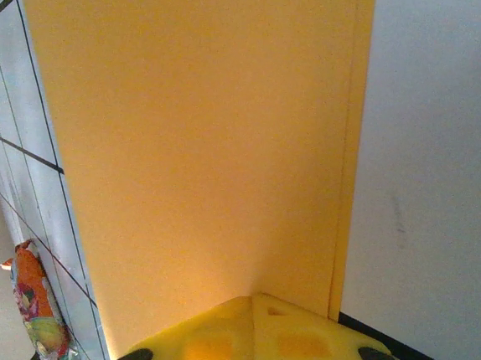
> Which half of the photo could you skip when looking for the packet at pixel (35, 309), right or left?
right
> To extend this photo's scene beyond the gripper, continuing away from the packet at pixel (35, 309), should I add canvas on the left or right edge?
right
